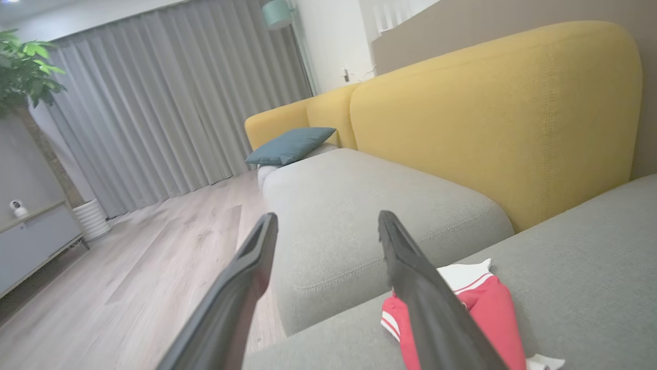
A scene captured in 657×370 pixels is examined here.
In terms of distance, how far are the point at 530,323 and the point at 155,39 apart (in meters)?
3.906

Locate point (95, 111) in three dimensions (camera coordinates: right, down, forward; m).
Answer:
(-2.705, -0.854, 2.943)

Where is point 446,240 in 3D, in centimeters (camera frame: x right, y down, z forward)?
(25.0, 11.8, 54.8)

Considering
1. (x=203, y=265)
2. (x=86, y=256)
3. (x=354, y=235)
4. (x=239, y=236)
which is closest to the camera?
(x=354, y=235)

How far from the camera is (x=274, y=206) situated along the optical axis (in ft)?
3.098

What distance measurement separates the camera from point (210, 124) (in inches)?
129.64

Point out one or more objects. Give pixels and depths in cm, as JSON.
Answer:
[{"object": "yellow backrest", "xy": [491, 116], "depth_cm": 60.4}, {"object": "teal cushion", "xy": [291, 144], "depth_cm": 160.6}]

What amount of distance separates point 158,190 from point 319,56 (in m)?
2.582

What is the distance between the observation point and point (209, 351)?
0.185 feet

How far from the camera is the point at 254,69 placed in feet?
10.802

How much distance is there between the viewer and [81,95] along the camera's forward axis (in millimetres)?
2874

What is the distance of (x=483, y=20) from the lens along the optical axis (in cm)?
89.9

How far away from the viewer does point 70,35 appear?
2.721m

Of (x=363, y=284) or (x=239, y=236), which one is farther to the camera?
(x=239, y=236)

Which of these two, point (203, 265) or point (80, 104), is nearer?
point (203, 265)

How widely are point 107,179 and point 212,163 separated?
1260 mm

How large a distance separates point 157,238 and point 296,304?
1.994 metres

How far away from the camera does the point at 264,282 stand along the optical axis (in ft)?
0.265
